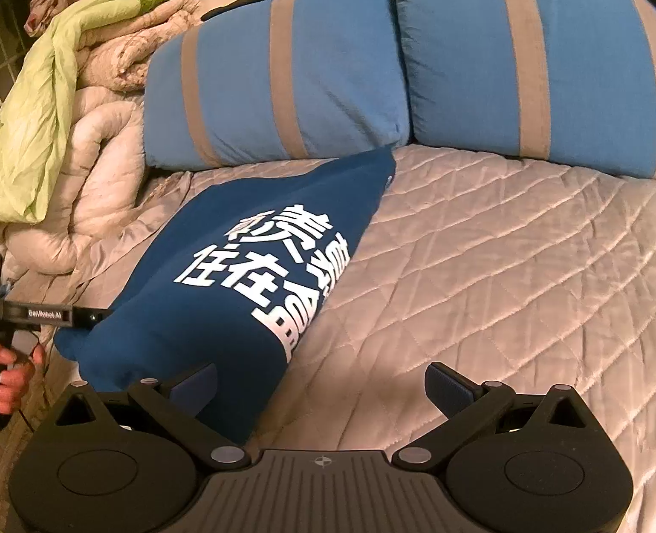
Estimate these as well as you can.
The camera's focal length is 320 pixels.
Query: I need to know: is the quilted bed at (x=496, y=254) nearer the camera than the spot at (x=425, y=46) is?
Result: yes
